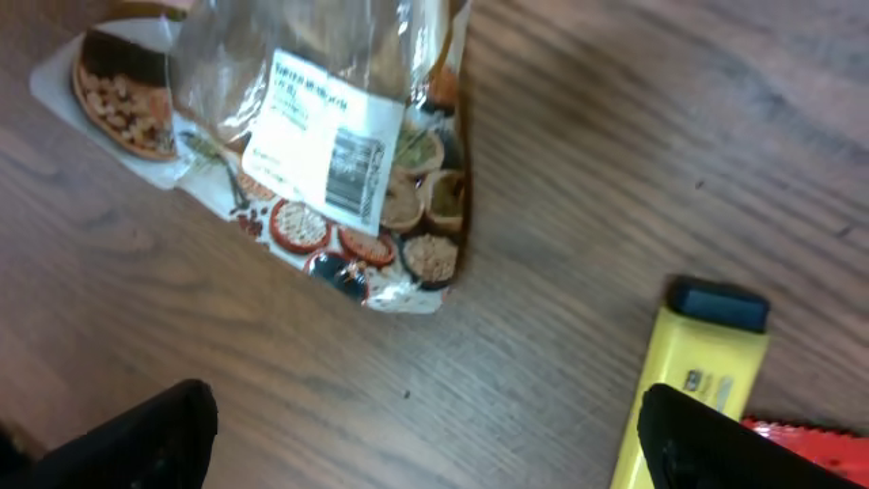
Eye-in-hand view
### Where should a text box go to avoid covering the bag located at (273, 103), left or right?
right

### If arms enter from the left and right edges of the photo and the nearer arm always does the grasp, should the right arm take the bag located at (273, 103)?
no

